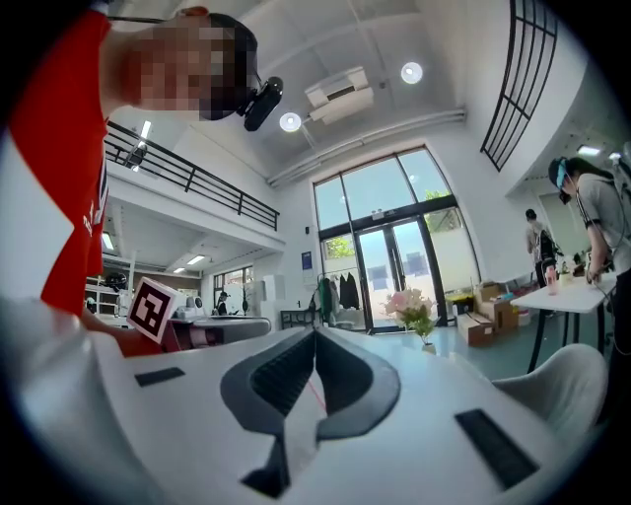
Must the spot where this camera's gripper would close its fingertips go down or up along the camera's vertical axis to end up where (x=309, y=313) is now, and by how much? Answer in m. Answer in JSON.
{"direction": "down", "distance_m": 1.375}

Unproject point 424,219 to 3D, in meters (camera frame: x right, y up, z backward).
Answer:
(2.400, 0.746, -2.877)

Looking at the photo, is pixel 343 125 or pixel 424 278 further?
pixel 343 125

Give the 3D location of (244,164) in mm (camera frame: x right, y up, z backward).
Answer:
(-2290, 2749, -3933)

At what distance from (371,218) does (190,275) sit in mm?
8124

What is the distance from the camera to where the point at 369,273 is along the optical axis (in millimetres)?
3282

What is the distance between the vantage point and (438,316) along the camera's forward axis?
8.057ft

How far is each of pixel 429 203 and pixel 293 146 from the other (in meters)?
4.338

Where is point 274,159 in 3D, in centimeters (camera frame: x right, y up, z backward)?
(-150.6, 326.2, -457.4)

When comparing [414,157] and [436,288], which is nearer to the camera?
[436,288]

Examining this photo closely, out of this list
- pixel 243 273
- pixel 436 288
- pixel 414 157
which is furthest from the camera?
pixel 243 273

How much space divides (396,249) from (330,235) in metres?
1.654

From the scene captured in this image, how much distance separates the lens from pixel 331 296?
10.165 ft

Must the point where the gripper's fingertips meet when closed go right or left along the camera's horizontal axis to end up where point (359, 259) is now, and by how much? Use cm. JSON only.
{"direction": "right", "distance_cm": 98.6}

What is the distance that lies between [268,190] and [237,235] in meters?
2.254

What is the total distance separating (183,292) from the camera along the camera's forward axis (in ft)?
17.782

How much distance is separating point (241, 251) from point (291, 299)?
2.307m

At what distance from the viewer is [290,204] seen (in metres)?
4.438

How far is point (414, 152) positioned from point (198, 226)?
558.6cm

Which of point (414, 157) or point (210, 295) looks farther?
point (210, 295)

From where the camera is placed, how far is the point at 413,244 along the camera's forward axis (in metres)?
2.951

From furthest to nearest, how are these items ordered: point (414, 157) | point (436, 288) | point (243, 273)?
point (243, 273) → point (414, 157) → point (436, 288)

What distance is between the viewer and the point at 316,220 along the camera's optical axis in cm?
408.4

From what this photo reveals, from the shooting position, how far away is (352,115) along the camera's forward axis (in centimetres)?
334.3

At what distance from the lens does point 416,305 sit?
369 millimetres

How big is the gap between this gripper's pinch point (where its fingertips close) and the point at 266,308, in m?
3.915

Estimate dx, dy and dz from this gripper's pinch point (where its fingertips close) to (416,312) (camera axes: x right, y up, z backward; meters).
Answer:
(0.289, -0.117, -0.254)
